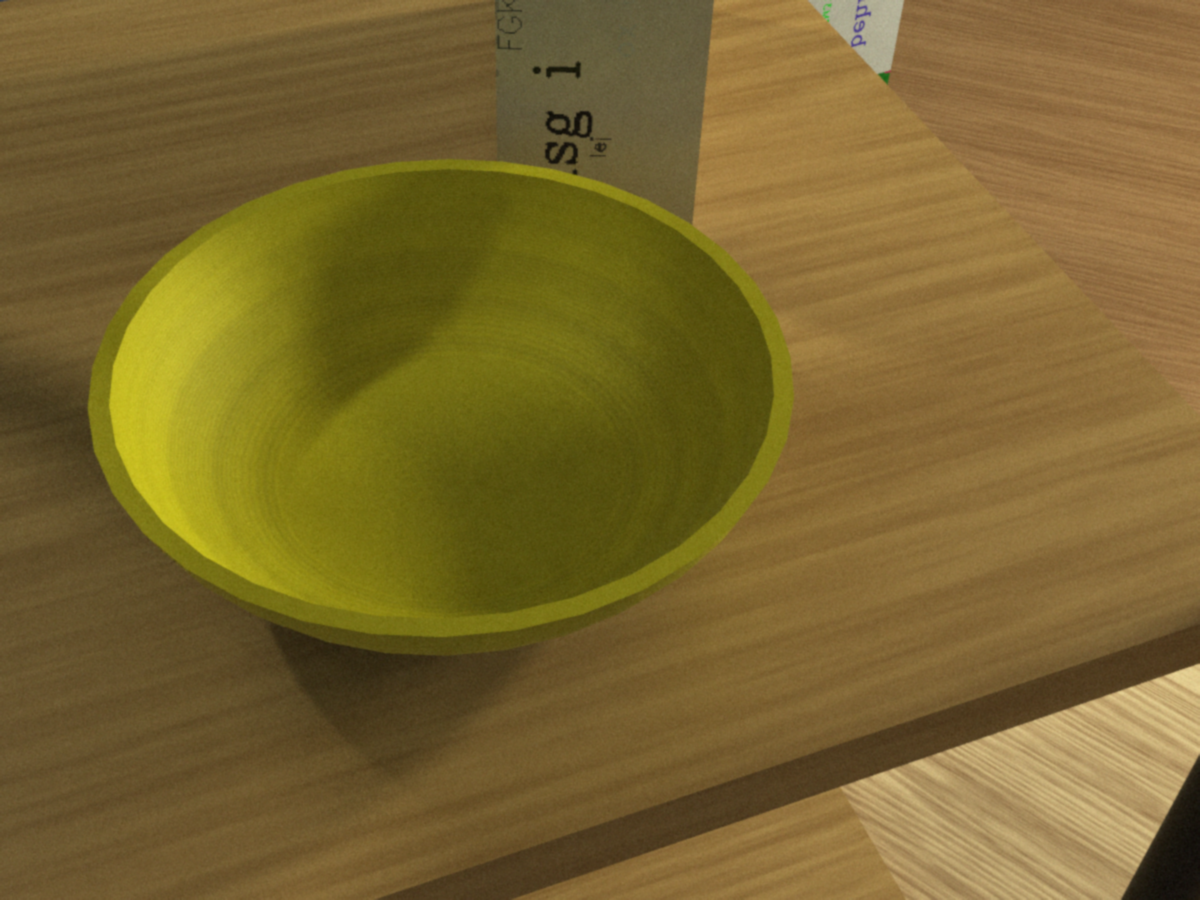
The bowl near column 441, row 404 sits 26 cm from the camera.
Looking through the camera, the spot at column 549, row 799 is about 22 cm away.
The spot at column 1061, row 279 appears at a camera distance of 30 cm.
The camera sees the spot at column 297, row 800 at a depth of 21 cm.
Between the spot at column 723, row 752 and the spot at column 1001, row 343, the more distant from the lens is the spot at column 1001, row 343.
